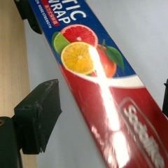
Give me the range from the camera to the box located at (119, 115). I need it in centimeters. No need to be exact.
Around 11 cm.
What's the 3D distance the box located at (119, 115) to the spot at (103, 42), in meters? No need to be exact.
Around 0.06 m.
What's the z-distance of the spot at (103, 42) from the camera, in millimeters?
Around 130 mm.
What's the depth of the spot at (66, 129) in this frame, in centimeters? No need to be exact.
Around 21 cm.
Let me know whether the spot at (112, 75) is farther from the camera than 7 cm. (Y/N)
Y.
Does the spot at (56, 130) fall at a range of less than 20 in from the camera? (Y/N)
Y.
